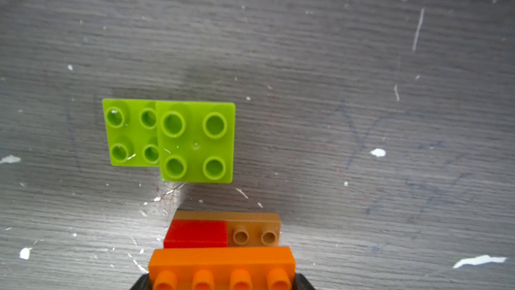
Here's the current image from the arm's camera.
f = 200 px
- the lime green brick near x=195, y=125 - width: 30 millimetres.
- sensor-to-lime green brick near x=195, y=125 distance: 77 millimetres.
